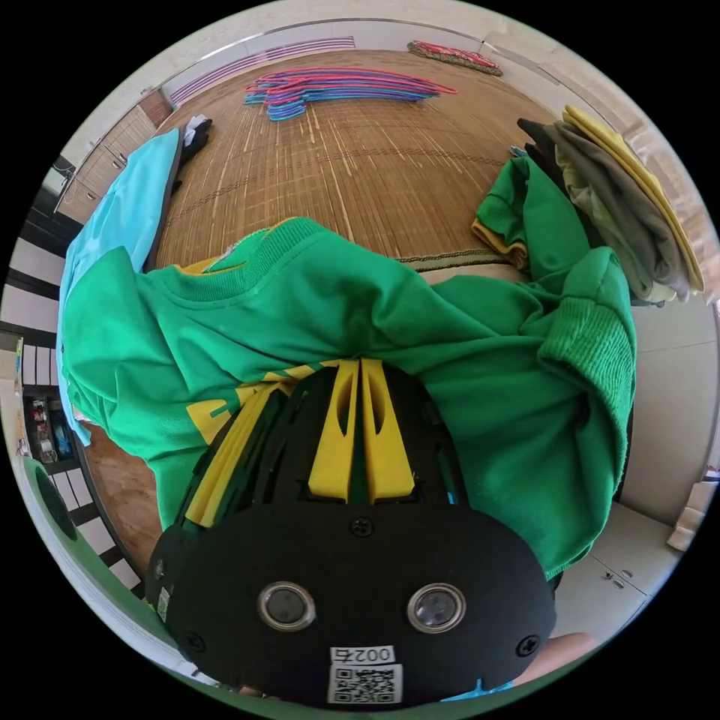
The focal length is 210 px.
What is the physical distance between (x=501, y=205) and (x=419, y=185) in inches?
4.43

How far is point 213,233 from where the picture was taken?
0.705 ft

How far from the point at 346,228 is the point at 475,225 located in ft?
0.49

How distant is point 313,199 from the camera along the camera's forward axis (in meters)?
0.22

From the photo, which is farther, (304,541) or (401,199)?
(401,199)

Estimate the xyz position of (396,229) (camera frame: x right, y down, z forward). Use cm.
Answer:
(3.8, -15.3, 21.0)

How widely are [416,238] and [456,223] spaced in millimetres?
64

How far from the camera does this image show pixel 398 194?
0.710 feet

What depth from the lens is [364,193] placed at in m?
0.22

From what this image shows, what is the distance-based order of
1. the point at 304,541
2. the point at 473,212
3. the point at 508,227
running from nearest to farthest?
the point at 304,541 → the point at 508,227 → the point at 473,212

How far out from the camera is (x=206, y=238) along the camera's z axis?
0.704 ft

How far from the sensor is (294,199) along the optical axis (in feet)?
0.71

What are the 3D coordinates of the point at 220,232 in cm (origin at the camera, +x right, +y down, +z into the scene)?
(-19.4, -17.9, 21.5)

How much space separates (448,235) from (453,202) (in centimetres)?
6.7

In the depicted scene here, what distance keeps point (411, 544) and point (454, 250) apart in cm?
26.0

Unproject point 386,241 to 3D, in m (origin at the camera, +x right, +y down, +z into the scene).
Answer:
(0.026, -0.135, 0.209)

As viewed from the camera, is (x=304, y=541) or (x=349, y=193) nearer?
(x=304, y=541)

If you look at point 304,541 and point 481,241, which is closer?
point 304,541

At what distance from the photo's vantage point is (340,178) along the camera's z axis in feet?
0.72

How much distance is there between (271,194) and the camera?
8.63 inches

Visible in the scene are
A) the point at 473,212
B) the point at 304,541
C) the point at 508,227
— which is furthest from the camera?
the point at 473,212

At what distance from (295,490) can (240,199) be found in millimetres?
360

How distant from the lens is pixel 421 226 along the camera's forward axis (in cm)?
21.1
